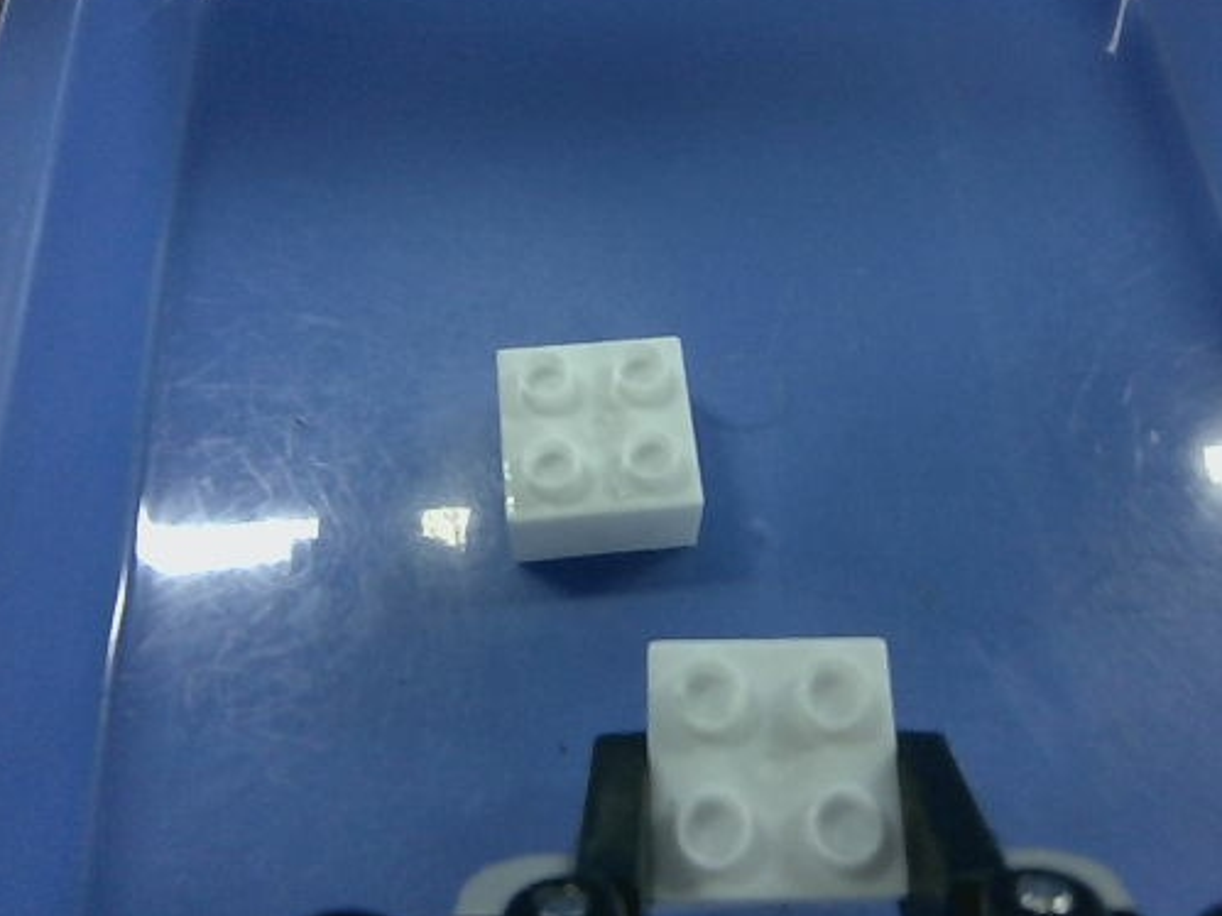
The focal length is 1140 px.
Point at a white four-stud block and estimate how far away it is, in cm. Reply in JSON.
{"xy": [770, 731], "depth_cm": 14.8}
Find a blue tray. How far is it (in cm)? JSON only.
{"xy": [988, 135], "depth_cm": 24.7}
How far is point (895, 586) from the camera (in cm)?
19.8
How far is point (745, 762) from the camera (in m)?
0.146
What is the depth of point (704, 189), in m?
0.236
